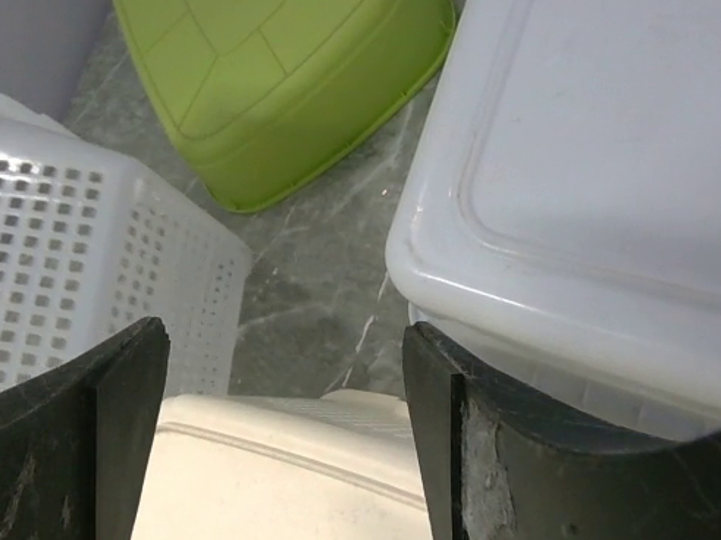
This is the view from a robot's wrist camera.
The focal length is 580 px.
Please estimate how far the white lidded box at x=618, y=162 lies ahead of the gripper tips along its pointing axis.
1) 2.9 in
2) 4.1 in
2
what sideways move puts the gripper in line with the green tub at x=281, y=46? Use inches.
0.7 in to the left
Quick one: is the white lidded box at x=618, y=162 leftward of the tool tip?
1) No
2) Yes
1
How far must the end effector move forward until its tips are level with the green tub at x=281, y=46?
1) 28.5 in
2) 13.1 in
2
